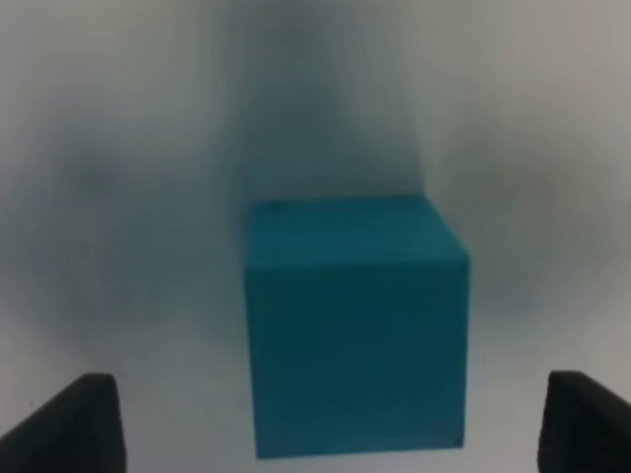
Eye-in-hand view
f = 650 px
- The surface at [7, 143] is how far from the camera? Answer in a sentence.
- The distance from the camera to the surface at [7, 143] is 16.5 centimetres.
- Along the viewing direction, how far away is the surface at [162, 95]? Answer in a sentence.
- From the lens, the surface at [162, 95] is about 16.2 centimetres away.
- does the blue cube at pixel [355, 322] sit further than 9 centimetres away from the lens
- yep
